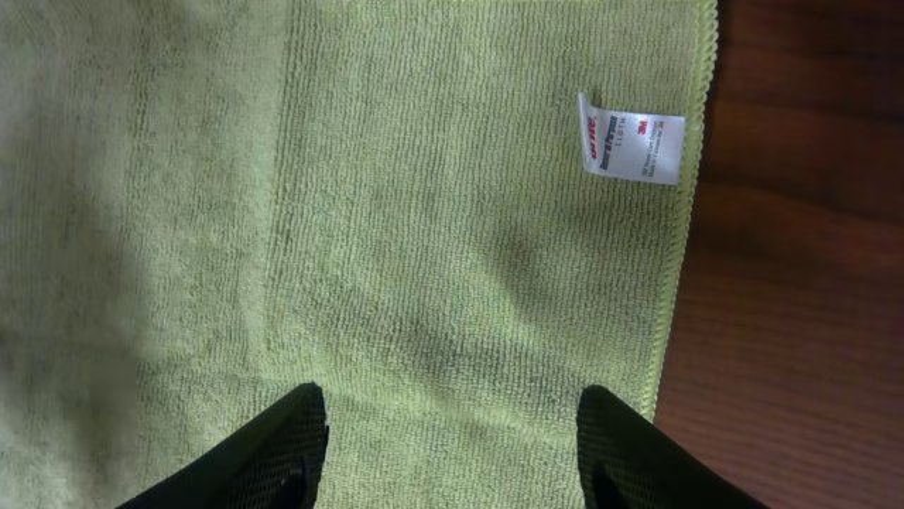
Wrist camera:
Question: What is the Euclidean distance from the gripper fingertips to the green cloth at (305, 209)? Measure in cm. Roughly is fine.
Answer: 11 cm

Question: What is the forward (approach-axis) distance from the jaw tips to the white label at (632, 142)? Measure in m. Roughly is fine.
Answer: 0.08 m

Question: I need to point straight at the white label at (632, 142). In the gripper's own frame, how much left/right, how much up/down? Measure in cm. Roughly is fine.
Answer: Right 6 cm, up 4 cm

